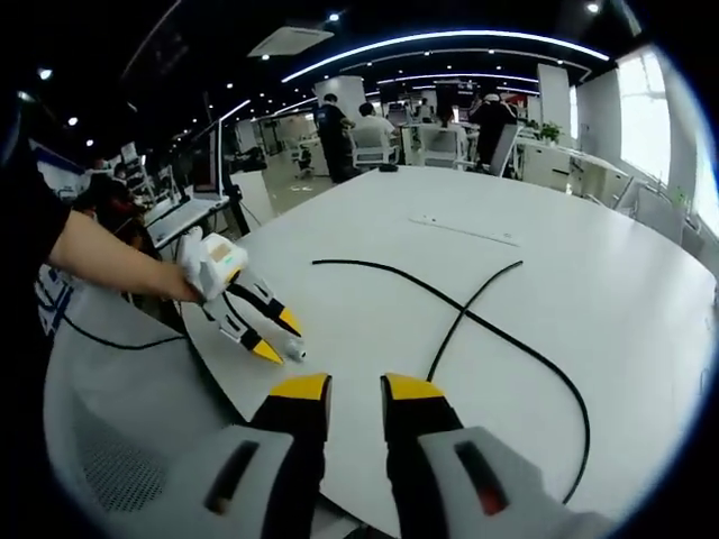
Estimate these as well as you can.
What depth would a depth sensor at the camera report for pixel [237, 362]?
A: 16.8cm
B: 4.6cm
C: 8.8cm
D: 32.2cm
Answer: D: 32.2cm
how much behind pixel [404, 203] is pixel [327, 84]
A: 157.0cm
B: 753.1cm
C: 343.8cm
D: 1649.7cm
Answer: C: 343.8cm
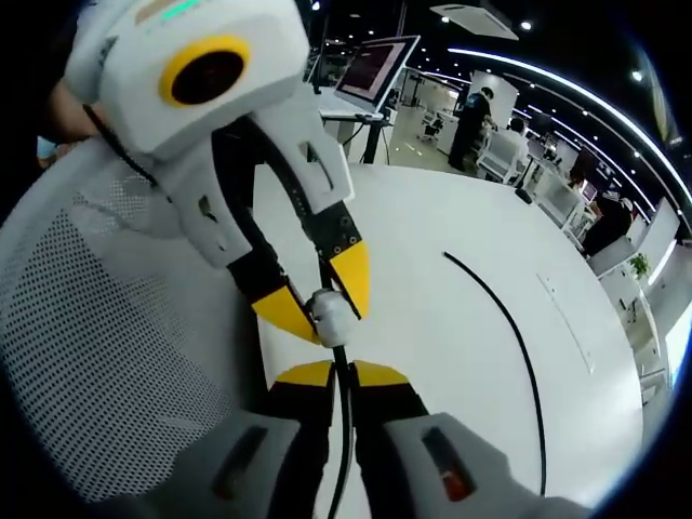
What depth would a depth sensor at the camera report for pixel [474, 137]?
A: 525.7cm
B: 263.1cm
C: 371.9cm
Answer: B: 263.1cm
how much behind pixel [501, 397] is pixel [448, 261]
A: 4.9cm
B: 8.8cm
C: 15.7cm
Answer: C: 15.7cm
